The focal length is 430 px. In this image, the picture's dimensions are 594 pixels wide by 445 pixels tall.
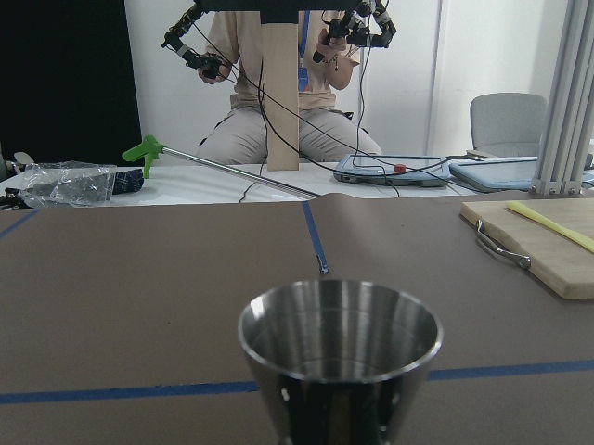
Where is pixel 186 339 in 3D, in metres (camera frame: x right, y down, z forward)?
(-0.090, 0.093, 0.347)

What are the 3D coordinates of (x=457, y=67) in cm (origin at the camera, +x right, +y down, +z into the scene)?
(92.9, -92.0, 251.2)

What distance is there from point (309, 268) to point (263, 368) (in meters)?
0.283

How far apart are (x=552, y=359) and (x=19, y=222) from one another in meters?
0.653

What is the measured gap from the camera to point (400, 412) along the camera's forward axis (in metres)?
0.166

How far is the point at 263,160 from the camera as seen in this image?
57.59 inches

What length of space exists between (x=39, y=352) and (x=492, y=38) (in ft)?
9.113

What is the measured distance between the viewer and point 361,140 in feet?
4.794

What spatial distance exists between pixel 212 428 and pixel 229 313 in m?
0.127

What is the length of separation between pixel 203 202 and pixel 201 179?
0.202 metres

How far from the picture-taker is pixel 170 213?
628 millimetres

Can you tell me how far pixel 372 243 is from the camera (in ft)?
1.706

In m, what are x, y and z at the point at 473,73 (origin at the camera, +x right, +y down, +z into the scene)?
(1.037, -0.891, 2.537)

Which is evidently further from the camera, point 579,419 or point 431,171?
point 431,171

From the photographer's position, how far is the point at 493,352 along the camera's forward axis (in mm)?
327

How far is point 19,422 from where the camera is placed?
0.269 meters

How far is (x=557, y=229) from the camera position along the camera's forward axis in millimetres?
499

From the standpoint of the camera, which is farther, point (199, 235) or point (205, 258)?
point (199, 235)

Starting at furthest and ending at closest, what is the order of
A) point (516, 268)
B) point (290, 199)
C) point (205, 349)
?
point (290, 199), point (516, 268), point (205, 349)

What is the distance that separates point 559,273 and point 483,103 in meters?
1.954

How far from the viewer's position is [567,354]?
1.062 ft

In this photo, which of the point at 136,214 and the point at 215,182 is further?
the point at 215,182

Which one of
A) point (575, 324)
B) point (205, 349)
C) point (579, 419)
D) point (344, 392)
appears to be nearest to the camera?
point (344, 392)
